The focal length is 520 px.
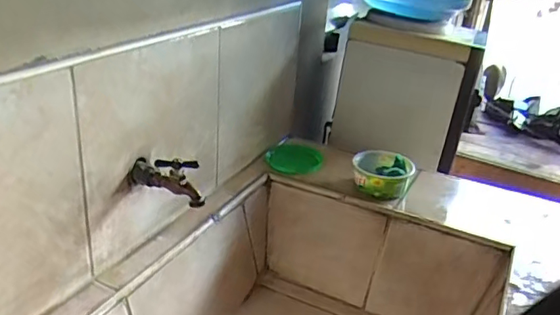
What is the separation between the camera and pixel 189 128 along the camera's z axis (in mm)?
839

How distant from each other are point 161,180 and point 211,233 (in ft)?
0.620

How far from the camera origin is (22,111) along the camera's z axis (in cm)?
54.6

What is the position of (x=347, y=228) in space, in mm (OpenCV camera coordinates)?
(126, 134, 983)

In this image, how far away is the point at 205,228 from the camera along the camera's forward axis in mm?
869

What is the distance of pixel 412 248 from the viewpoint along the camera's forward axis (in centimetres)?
90.7

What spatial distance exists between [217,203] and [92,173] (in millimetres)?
316

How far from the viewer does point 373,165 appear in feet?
3.410

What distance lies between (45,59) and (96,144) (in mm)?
131

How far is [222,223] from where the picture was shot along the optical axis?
90.7cm

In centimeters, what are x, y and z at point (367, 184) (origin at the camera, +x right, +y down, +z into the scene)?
(16.3, 5.1, 97.7)

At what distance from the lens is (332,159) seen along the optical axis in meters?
1.139

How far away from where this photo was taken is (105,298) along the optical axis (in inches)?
26.93

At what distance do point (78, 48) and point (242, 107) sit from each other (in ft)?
1.419

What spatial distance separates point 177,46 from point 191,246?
12.29 inches

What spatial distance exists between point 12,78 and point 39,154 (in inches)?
3.71

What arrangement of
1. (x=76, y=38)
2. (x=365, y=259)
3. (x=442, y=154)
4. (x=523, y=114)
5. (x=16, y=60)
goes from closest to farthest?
1. (x=16, y=60)
2. (x=76, y=38)
3. (x=365, y=259)
4. (x=442, y=154)
5. (x=523, y=114)

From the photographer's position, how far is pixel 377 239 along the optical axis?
969mm

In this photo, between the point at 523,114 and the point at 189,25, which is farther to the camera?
the point at 523,114

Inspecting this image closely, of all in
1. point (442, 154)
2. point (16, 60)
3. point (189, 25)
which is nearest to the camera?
point (16, 60)

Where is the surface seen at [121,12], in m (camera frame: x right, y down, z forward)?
(-0.200, -0.183, 0.662)

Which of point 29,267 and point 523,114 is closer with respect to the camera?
point 29,267

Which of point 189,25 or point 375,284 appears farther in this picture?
point 375,284
